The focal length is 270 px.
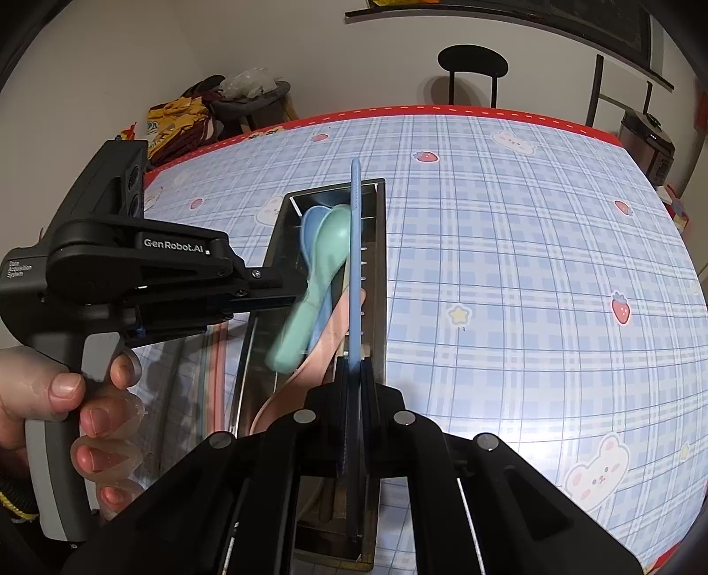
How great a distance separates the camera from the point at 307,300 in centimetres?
19.8

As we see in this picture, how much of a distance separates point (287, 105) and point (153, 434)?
1.239 m

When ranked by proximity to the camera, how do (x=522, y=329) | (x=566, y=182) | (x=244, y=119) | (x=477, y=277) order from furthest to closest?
1. (x=244, y=119)
2. (x=566, y=182)
3. (x=477, y=277)
4. (x=522, y=329)

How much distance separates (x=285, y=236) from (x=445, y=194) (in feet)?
0.540

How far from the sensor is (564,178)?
0.768 feet

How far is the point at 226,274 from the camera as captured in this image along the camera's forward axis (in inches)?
4.41

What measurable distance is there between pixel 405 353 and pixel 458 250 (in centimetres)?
10.1

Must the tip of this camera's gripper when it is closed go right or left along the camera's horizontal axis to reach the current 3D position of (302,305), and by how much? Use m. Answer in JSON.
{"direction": "left", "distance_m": 0.037}

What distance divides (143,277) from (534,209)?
31.0 cm

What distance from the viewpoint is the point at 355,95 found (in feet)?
3.136

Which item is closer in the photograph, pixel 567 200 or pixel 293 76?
pixel 567 200

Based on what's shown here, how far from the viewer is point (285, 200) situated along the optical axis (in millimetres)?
243

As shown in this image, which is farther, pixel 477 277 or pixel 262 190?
pixel 262 190

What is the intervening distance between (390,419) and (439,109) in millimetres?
470

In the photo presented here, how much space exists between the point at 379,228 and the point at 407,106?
1.122 feet

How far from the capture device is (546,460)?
122 millimetres

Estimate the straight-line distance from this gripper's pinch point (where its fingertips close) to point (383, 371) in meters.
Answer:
0.022

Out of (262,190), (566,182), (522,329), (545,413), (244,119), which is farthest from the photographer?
(244,119)

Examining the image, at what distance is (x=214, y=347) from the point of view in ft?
0.745

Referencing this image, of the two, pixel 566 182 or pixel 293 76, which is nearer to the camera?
pixel 566 182

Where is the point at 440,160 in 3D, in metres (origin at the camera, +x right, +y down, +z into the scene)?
(0.106, -0.160, 0.287)

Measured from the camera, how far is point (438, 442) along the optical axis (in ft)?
0.211

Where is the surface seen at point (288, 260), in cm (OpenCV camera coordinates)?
(-5.5, -2.9, 22.7)

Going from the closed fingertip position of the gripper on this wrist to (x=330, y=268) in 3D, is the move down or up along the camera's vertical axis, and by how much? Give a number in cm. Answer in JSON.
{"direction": "up", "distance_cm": 5.7}

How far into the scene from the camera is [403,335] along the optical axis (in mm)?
195

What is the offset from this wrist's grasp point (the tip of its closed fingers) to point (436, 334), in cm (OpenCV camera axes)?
(6.0, -0.7, 6.0)

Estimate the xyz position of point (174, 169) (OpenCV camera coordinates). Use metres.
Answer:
(-0.435, -0.306, 0.512)
